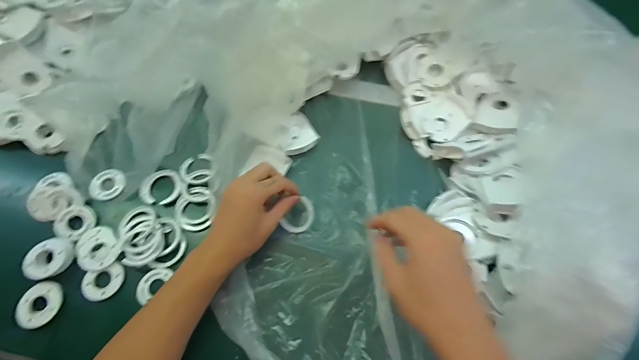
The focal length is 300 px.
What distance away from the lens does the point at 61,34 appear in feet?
1.55

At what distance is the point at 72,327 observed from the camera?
34.0 centimetres

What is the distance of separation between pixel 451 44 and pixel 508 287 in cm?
36.0

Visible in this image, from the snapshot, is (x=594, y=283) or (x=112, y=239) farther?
(x=112, y=239)

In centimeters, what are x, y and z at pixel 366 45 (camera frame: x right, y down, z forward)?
(7.6, -22.0, 49.5)

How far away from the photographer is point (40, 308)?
1.113 feet

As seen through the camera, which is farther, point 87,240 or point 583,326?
point 87,240

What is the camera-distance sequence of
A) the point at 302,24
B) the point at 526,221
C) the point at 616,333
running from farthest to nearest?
the point at 302,24, the point at 526,221, the point at 616,333

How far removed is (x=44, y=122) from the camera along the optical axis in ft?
1.42

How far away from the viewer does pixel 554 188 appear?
35.2cm

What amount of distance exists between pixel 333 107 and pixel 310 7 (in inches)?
5.78

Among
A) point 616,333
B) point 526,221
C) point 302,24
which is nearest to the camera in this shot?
point 616,333

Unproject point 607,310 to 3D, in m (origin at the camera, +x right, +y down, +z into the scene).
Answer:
(0.277, 0.125, 0.290)

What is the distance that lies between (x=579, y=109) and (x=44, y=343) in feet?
2.22

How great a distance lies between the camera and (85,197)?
0.41 metres

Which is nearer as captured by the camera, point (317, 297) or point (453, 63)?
point (317, 297)

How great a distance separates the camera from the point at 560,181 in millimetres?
351

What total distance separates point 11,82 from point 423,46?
63.3cm

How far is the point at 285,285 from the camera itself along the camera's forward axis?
35.9 cm

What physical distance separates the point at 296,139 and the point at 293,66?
108mm

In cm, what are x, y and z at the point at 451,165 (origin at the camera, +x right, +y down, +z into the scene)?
(19.6, -2.2, 44.7)

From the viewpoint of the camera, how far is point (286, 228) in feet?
1.31

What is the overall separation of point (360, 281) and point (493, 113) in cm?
33.8
